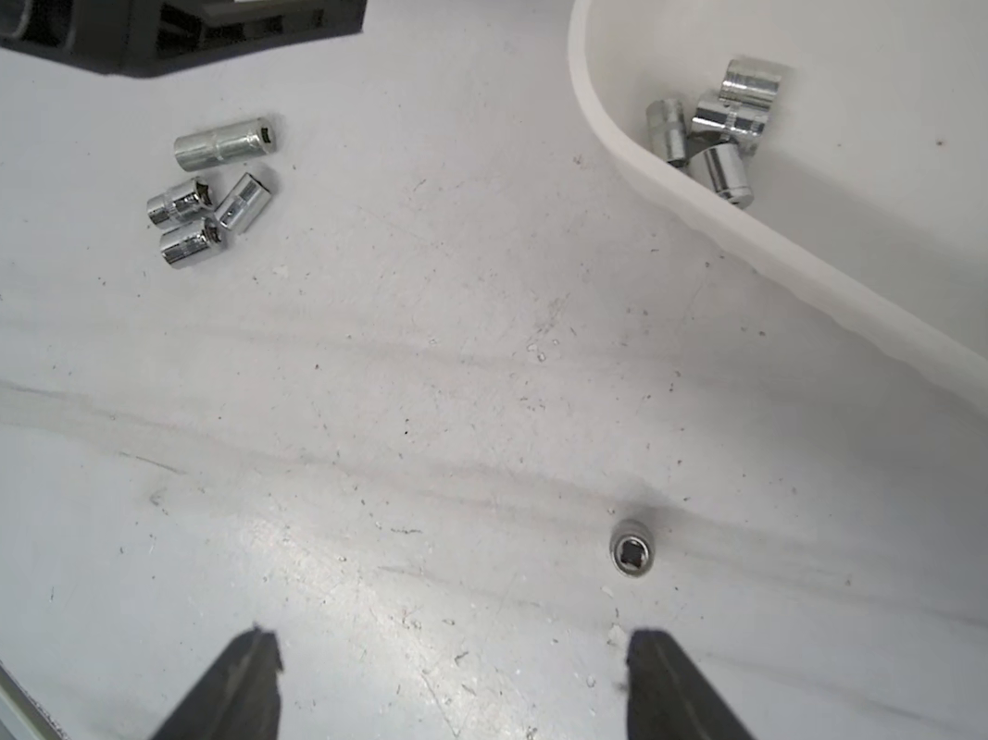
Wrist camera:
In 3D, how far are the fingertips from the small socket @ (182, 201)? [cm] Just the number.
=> 26.8
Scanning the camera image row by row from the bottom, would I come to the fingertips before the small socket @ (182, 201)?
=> yes
